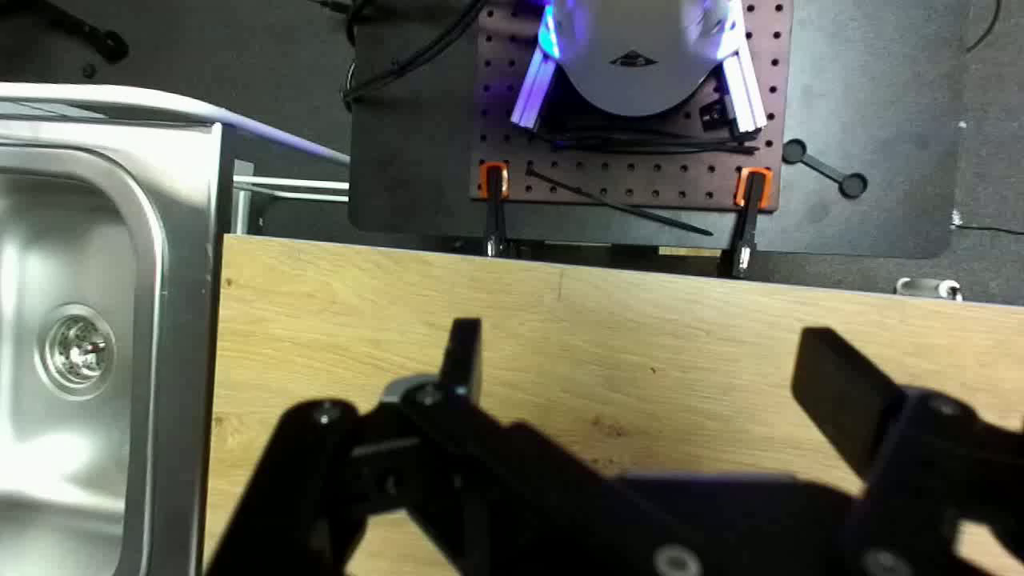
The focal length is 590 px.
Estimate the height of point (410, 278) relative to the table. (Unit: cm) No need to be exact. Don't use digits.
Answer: Zero centimetres
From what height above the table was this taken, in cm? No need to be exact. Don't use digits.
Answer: Forty-five centimetres
